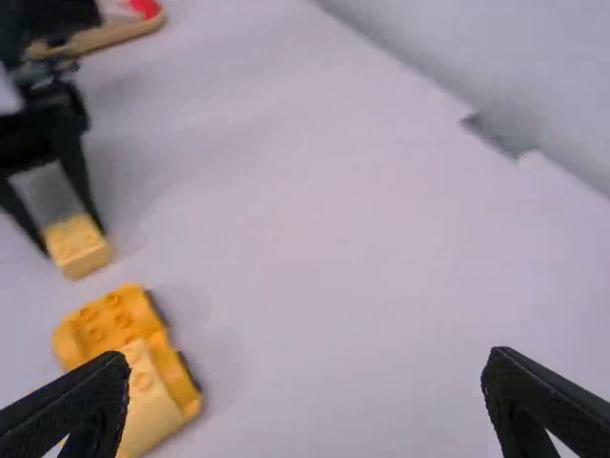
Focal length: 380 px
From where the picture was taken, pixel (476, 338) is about 248 millimeters away.
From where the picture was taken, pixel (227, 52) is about 420 millimeters away.
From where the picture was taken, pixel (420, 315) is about 256 millimeters away.
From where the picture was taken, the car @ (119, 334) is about 215 millimeters away.
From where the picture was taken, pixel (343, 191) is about 314 millimeters away.
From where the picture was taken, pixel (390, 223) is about 297 millimeters away.
